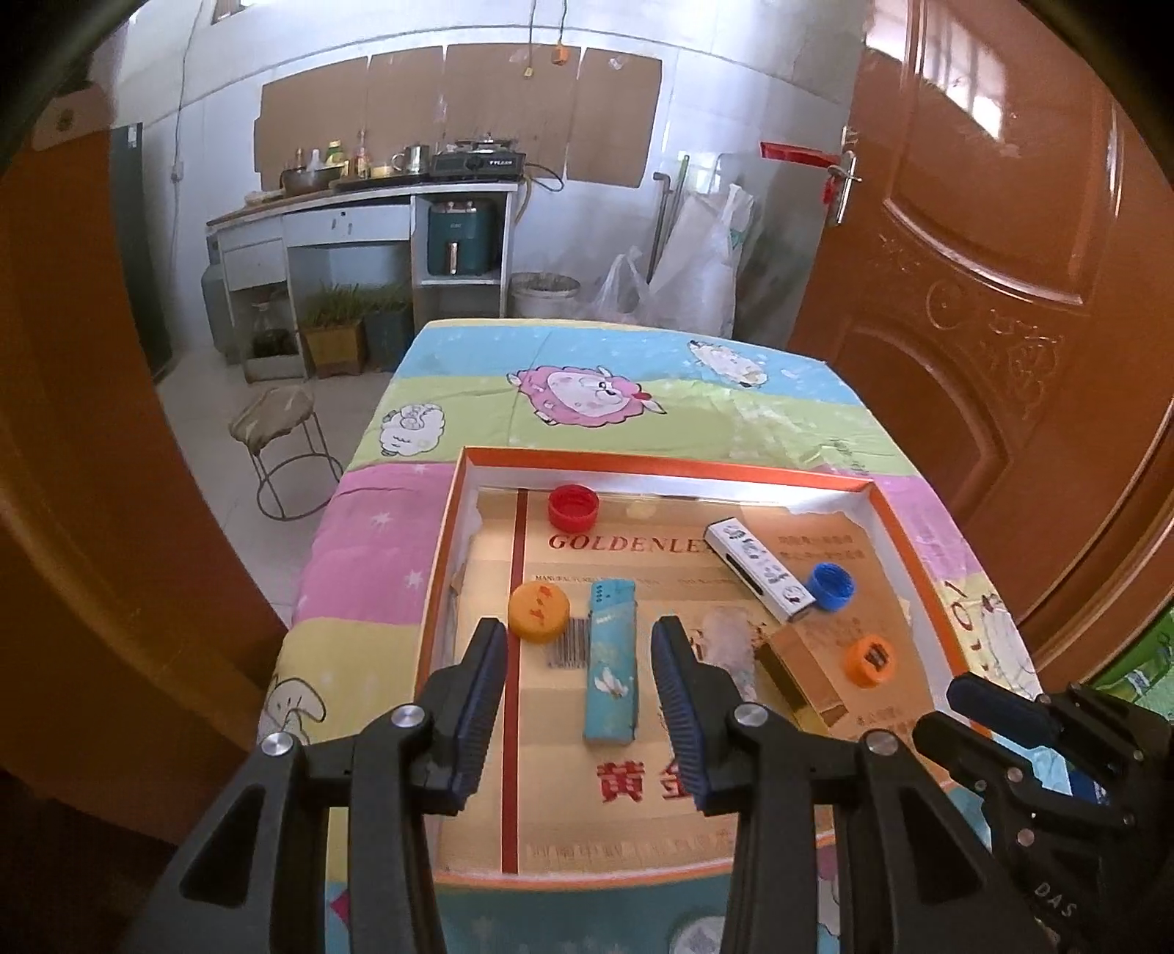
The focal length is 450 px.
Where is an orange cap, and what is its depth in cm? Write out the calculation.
Pixel: (540, 607)
Edges: (508, 612), (569, 612)
Size in the image = 569 - 508 = 61 px
Physical size ≈ 2.9 cm
Depth = focal length * physical size / size in the image = 450 * 2.9 / 61 = 21.4 cm
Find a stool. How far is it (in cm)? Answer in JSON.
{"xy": [287, 405], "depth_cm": 96.4}
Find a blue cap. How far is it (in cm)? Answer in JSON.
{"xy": [829, 581], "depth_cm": 24.3}
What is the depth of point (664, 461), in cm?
27.9
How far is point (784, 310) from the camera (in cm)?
130.4
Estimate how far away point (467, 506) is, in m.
0.268
